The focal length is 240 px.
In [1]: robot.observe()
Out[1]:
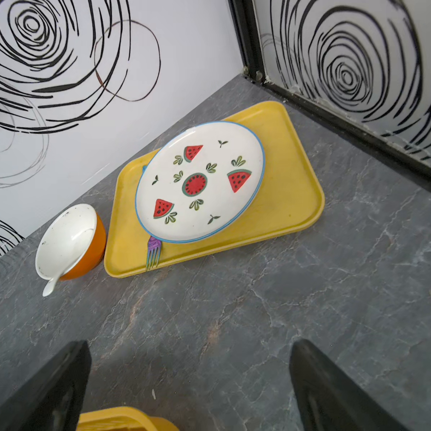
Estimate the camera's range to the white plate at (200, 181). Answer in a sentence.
The estimated depth of the white plate at (200, 181) from the camera is 36.2 cm.
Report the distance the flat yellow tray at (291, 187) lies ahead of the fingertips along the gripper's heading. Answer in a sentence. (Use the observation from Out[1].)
The approach depth from the fingertips to the flat yellow tray at (291, 187) is about 21.9 cm.
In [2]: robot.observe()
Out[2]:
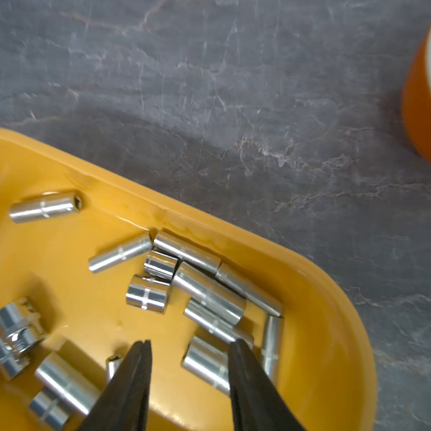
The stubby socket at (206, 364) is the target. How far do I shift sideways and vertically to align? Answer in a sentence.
The planar move that aligns the end effector with the stubby socket at (206, 364) is 1.0 cm right and 5.0 cm down.
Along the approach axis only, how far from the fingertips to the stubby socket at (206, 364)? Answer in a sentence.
To be level with the stubby socket at (206, 364), the gripper must still advance 2.9 cm.
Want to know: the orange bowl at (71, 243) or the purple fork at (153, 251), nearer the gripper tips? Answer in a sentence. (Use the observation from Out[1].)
In the comparison of the orange bowl at (71, 243) and the purple fork at (153, 251), the gripper's nearest is the purple fork.
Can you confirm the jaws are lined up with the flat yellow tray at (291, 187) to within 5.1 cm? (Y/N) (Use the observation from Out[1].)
N
